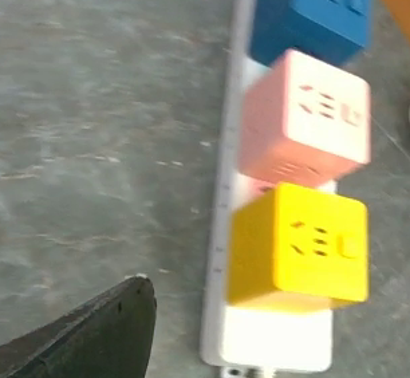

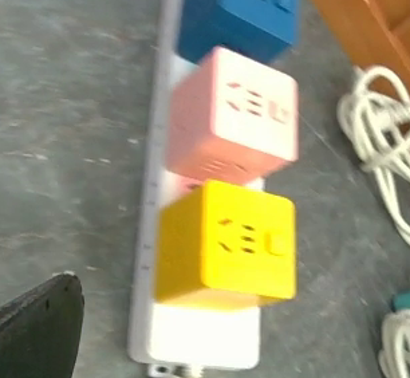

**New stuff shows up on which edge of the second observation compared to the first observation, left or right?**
right

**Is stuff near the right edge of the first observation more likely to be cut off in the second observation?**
no

